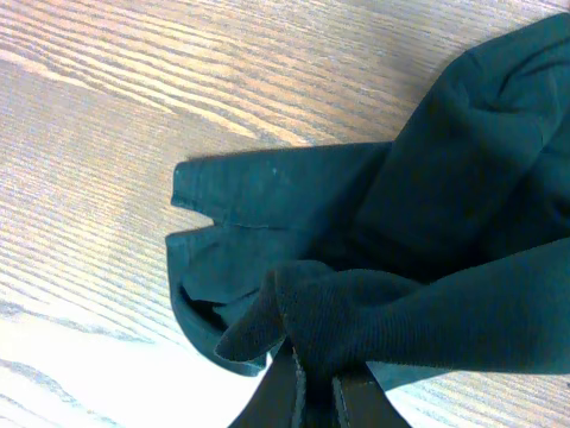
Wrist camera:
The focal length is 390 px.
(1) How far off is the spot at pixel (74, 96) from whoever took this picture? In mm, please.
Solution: Close to 354 millimetres.
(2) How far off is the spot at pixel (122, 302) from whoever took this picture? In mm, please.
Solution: Close to 320 millimetres.
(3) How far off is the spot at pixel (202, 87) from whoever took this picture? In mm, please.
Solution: Close to 341 millimetres.
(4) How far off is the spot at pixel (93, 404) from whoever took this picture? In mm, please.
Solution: Close to 310 millimetres.
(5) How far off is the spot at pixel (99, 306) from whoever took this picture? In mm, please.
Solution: Close to 322 millimetres.
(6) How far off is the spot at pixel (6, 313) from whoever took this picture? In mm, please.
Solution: Close to 330 millimetres.
